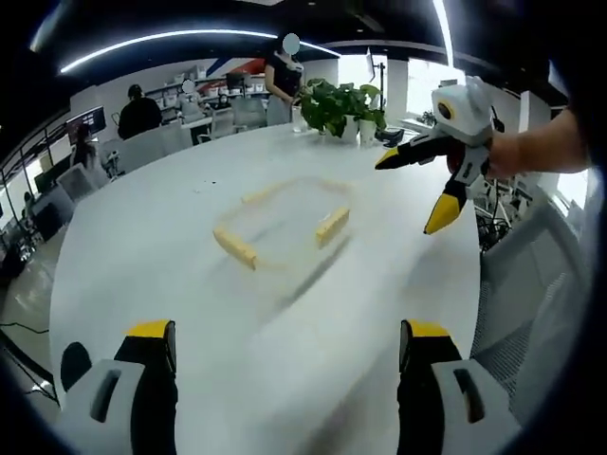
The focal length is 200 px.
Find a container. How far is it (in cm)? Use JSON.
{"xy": [287, 232], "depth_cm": 30.7}
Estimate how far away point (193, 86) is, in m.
3.591
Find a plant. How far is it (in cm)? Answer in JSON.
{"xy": [327, 103], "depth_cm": 66.8}
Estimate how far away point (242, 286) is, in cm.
22.8
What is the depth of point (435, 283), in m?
0.215
